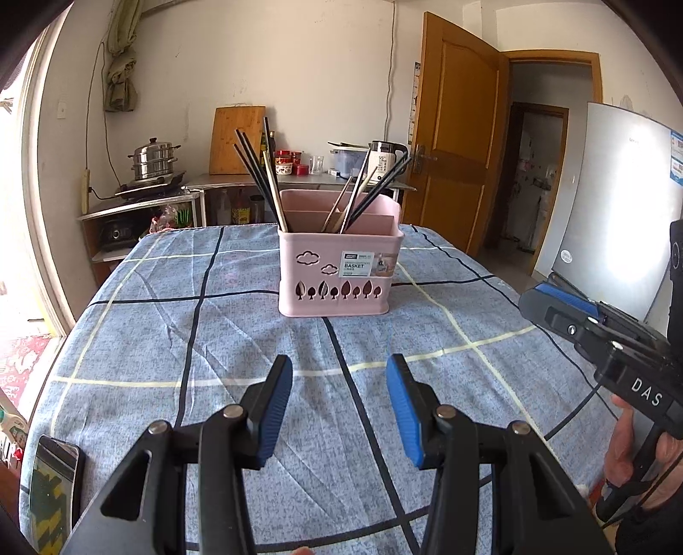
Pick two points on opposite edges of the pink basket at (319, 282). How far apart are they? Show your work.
Real size ≈ 13.9 cm
Edges: (280, 253), (398, 253)
Size in the image = 398 - 280 = 118 px
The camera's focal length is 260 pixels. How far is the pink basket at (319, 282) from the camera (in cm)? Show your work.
Distance from the camera = focal length · real size / size in the image = 260 · 13.9 / 118 = 30.6 cm
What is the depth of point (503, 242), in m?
3.028
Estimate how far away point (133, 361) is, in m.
0.219
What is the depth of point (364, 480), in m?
0.161
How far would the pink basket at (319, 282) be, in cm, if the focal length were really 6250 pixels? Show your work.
Distance from the camera = focal length · real size / size in the image = 6250 · 13.9 / 118 = 736.2 cm
